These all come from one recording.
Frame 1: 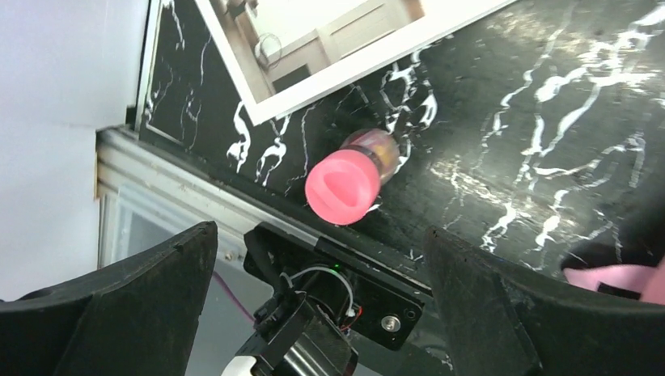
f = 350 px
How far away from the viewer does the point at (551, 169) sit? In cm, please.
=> Roughly 28.3 cm.
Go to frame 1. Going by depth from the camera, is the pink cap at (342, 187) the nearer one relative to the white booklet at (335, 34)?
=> yes
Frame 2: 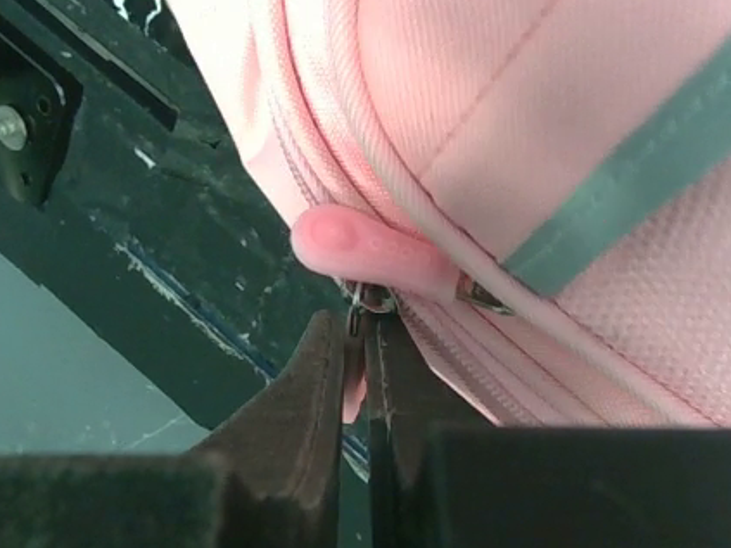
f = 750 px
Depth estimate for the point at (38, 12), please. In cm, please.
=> Roughly 29.4 cm from the viewpoint.
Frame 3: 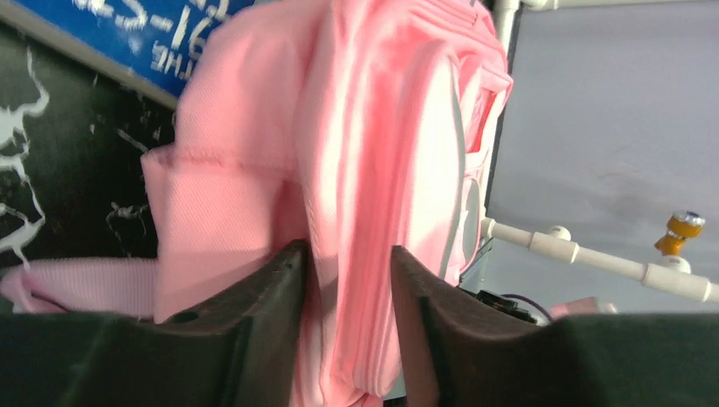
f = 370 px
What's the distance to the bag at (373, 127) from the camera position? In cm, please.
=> 14.3 cm, roughly.
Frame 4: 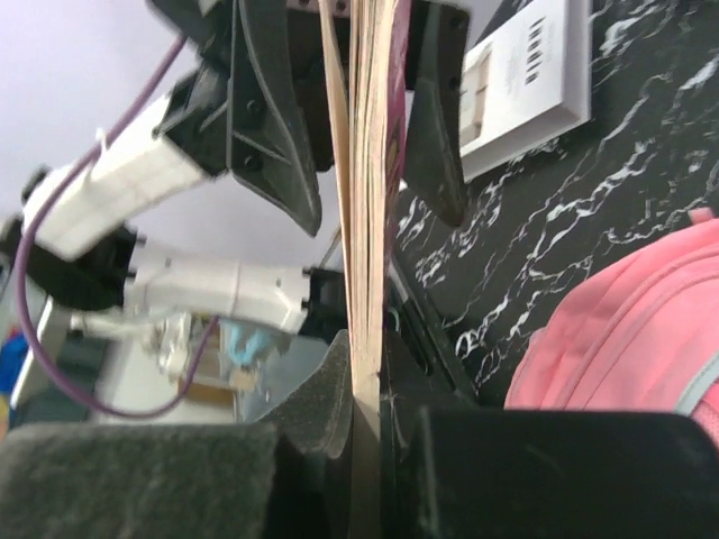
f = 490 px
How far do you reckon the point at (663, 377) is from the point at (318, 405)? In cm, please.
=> Just about 23.1 cm.
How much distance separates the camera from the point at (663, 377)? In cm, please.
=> Approximately 24.4 cm.
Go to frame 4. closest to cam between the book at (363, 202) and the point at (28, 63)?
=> The book at (363, 202) sits closer.
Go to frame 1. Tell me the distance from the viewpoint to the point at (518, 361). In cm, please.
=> I'd say 7.9 cm.
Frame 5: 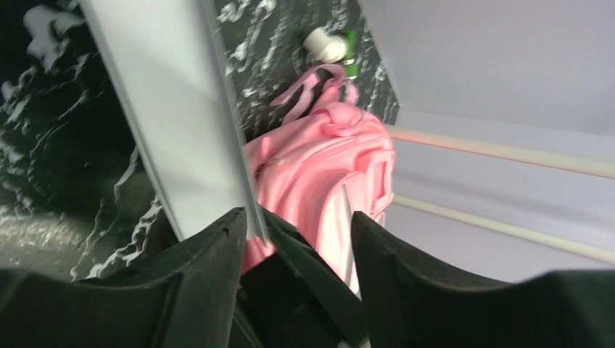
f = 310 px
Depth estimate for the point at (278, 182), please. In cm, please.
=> Looks like 33.2 cm.
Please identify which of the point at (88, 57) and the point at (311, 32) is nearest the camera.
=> Closer: the point at (88, 57)
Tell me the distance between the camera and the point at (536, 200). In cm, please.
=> Close to 81.0 cm.
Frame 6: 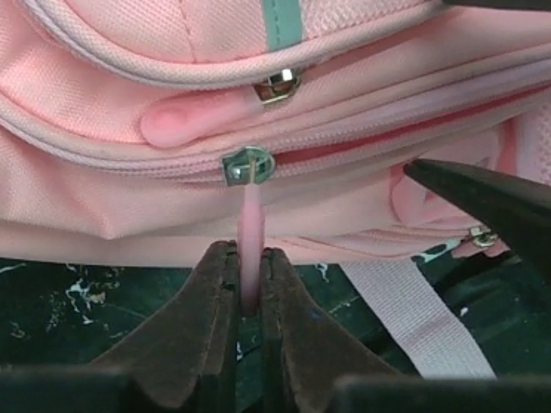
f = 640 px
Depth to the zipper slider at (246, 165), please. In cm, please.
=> Approximately 15.8 cm.
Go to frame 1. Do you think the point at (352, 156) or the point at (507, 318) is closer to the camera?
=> The closer one is the point at (507, 318).
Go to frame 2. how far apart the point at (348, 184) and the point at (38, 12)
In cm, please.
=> approx 22.6 cm
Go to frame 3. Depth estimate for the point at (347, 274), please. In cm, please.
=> Approximately 14.4 cm.
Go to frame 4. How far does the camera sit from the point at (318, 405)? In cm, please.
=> Roughly 8.5 cm.
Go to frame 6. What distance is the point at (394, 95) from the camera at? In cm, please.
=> I'd estimate 17.2 cm.
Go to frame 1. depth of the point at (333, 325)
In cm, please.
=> Estimated at 27.7 cm.
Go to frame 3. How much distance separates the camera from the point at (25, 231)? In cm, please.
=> 15.6 cm or so.
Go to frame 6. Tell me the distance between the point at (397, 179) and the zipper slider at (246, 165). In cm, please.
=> Around 6.0 cm.
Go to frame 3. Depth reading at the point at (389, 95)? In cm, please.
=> It's 14.4 cm away.
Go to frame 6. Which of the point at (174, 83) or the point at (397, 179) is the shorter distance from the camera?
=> That would be the point at (174, 83).
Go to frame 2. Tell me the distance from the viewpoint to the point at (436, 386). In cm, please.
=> Its depth is about 10.1 cm.
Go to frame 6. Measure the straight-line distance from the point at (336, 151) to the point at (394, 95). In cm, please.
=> Straight line: 2.2 cm.
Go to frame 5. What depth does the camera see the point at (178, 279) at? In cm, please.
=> Maybe 6.9 cm.
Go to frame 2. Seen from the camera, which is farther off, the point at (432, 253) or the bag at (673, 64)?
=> The farther one is the point at (432, 253).
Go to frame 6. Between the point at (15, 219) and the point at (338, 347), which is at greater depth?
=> Probably the point at (15, 219).
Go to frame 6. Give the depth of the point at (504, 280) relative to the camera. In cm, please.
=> About 27.7 cm.
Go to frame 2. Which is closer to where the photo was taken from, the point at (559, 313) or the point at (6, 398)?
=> The point at (559, 313) is closest.
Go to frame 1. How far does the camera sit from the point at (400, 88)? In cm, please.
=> The camera is 29.9 cm from the point at (400, 88).
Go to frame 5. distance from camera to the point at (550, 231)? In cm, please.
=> It's roughly 77.9 cm from the lens.
